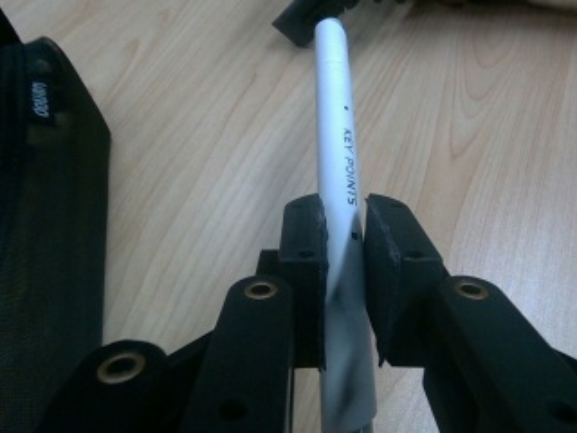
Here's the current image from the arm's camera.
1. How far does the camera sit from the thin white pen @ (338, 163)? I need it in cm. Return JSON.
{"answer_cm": 11.8}
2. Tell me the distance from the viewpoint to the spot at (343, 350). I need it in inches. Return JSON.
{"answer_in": 3.6}
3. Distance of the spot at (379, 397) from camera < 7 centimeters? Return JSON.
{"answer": false}
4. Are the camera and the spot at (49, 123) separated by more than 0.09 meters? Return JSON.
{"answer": true}
